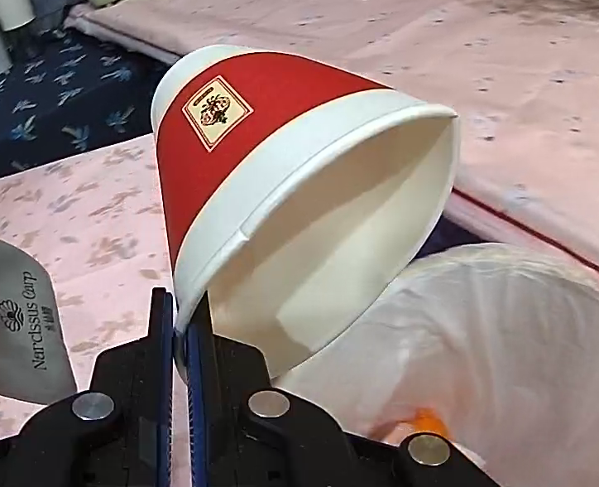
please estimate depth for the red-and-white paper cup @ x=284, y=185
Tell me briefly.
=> In this image, the depth of the red-and-white paper cup @ x=284, y=185 is roughly 97 mm.
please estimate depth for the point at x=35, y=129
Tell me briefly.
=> In this image, the depth of the point at x=35, y=129 is roughly 694 mm.
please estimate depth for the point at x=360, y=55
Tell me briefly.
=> In this image, the depth of the point at x=360, y=55 is roughly 513 mm.
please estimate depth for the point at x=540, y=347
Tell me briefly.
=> In this image, the depth of the point at x=540, y=347 is roughly 343 mm.
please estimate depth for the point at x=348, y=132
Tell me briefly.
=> In this image, the depth of the point at x=348, y=132 is roughly 99 mm.
